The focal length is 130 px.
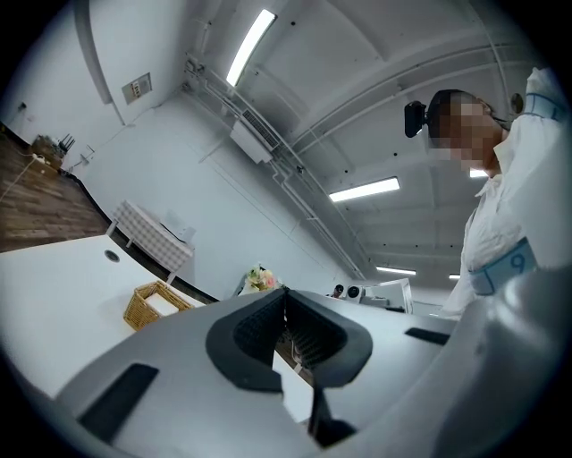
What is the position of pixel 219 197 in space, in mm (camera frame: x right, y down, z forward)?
(-1283, -542, 2425)

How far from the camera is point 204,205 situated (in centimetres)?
226.3

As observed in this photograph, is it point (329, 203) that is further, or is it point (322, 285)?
point (322, 285)

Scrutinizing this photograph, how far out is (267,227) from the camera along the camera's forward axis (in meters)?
2.97

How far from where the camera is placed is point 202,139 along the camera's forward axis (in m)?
2.21

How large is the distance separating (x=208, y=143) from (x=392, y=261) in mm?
6266

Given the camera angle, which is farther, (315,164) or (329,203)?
(329,203)

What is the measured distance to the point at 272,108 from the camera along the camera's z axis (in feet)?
6.69

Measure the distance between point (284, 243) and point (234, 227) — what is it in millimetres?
1226

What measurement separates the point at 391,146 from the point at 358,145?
21.85 inches

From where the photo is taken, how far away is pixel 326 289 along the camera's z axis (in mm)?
3954

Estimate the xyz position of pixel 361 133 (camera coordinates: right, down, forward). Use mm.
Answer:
(1259, -1530, 1830)

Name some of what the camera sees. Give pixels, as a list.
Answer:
- box (154, 303)

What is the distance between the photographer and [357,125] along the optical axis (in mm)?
1750

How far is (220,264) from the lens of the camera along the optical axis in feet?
7.78

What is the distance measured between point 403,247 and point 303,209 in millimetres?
3386

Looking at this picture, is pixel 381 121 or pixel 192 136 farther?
pixel 192 136

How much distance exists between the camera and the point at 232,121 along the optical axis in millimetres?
2452
